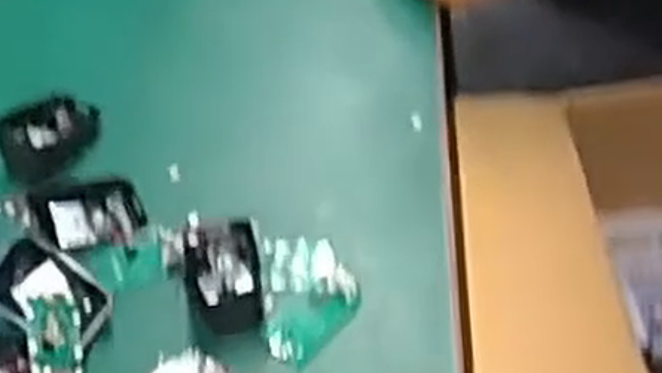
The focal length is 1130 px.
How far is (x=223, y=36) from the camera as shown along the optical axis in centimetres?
83.6

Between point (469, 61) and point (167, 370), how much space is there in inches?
19.47

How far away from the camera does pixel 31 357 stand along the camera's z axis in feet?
2.067

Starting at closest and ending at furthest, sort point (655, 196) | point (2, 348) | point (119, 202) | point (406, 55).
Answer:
point (2, 348) < point (119, 202) < point (406, 55) < point (655, 196)

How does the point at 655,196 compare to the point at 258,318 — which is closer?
the point at 258,318

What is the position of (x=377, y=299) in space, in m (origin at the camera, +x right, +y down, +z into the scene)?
(0.027, 0.066, 0.661)

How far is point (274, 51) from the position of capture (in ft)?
2.695

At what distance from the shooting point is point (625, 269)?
1.018 meters

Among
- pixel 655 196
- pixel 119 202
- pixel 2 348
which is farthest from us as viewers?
pixel 655 196

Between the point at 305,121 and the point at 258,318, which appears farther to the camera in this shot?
the point at 305,121

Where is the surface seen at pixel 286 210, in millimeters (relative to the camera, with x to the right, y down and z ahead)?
(-28, 15, 715)

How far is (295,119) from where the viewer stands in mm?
773

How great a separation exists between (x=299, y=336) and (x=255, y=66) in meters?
0.239

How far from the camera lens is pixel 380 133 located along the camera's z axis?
29.62 inches

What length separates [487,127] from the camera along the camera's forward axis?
99.4 centimetres

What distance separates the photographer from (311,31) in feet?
2.724

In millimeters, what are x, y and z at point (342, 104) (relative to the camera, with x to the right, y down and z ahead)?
(8, -56, 777)

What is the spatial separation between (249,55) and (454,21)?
0.256 metres

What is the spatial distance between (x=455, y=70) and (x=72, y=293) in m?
0.468

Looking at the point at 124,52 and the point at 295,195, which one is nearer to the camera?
the point at 295,195

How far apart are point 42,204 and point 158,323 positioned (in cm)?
10.5

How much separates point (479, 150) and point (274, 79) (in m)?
0.263

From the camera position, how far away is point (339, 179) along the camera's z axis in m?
0.730
